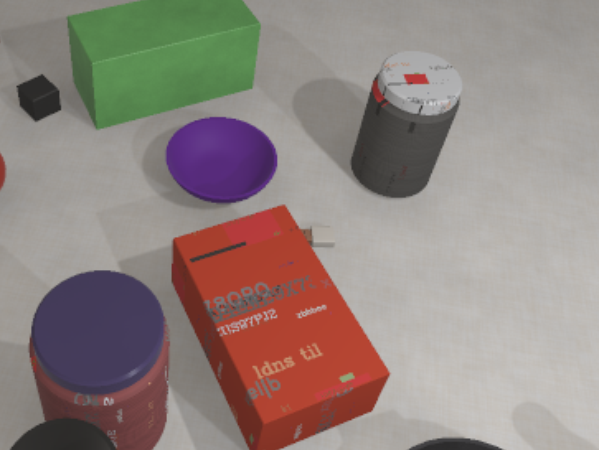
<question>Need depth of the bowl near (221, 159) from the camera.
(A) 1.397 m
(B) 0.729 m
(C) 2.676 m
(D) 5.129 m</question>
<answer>B</answer>
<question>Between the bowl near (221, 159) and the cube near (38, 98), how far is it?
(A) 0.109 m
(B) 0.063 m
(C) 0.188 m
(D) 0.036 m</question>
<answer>C</answer>
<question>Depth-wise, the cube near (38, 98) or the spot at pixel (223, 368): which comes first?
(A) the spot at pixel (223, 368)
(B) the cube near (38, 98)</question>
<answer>A</answer>
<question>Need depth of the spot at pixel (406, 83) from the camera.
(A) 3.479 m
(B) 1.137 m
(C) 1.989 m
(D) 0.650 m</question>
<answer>D</answer>
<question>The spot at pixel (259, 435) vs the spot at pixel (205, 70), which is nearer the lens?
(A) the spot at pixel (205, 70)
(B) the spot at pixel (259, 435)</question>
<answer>B</answer>
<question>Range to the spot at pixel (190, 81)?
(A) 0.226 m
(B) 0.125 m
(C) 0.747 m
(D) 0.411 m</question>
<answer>C</answer>
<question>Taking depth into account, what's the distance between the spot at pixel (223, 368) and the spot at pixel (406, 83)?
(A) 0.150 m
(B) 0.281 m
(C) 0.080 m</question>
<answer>B</answer>
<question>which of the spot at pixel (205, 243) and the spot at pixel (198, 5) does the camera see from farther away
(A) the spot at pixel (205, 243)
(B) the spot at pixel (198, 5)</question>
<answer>B</answer>
